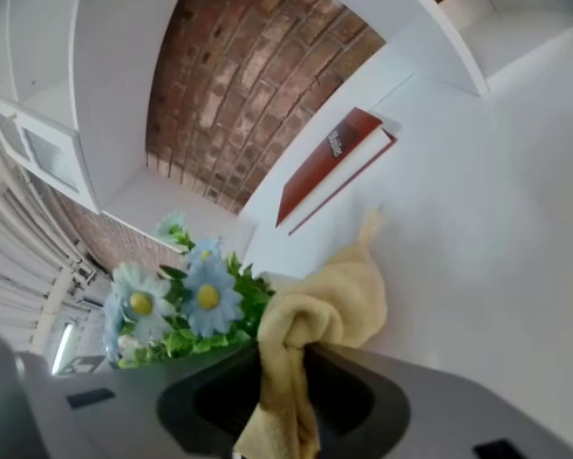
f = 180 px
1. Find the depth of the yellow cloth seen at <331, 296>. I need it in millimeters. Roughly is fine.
113
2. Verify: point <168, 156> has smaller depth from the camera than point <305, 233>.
No.
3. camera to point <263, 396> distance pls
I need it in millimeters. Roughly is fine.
79
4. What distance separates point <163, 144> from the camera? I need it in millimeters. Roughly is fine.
580
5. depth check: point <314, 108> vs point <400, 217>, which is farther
point <314, 108>
